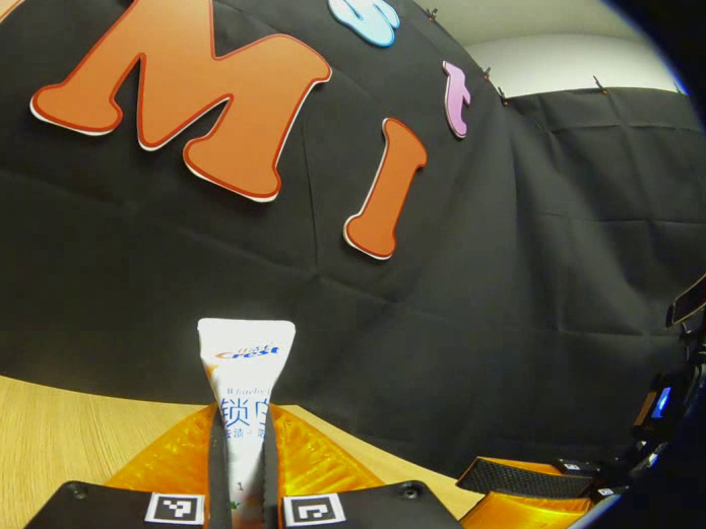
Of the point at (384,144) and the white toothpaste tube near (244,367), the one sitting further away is the point at (384,144).
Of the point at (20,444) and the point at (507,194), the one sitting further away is the point at (507,194).
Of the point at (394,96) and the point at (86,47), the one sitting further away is the point at (394,96).
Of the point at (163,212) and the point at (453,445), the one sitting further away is the point at (453,445).
